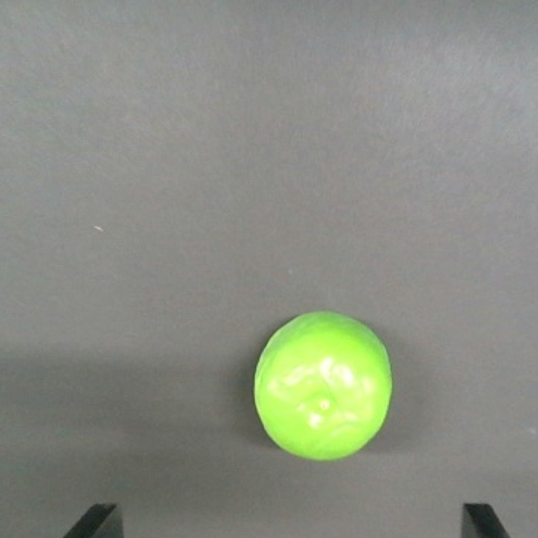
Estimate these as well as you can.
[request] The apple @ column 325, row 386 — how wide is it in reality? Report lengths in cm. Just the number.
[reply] 7.3
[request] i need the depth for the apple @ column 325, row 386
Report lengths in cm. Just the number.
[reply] 29.2
